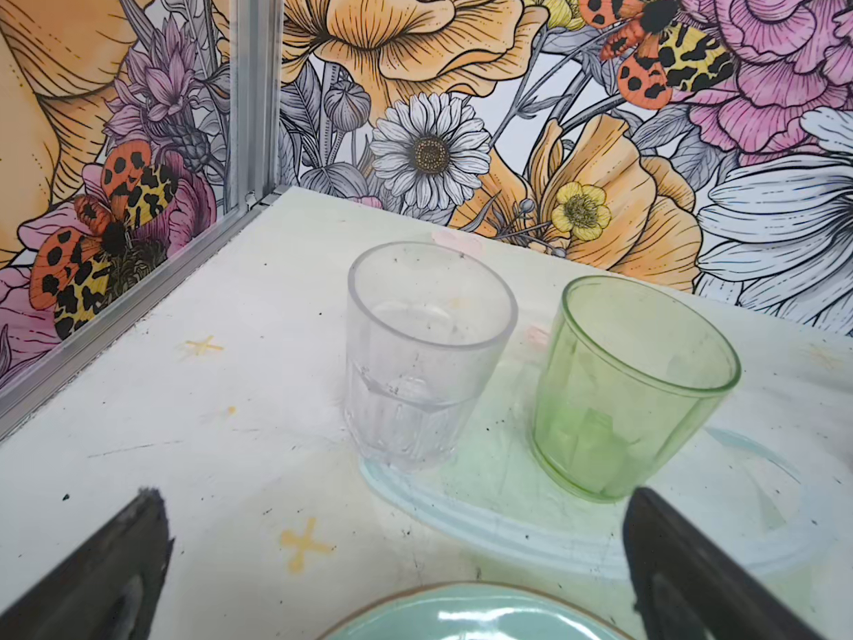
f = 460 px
In the gripper's forward direction, the gap from the tips to the green tumbler @ (636, 420) measures 9.4 cm.
I need to move sideways to line up with the green tumbler @ (636, 420), and the move is 11.1 cm right.
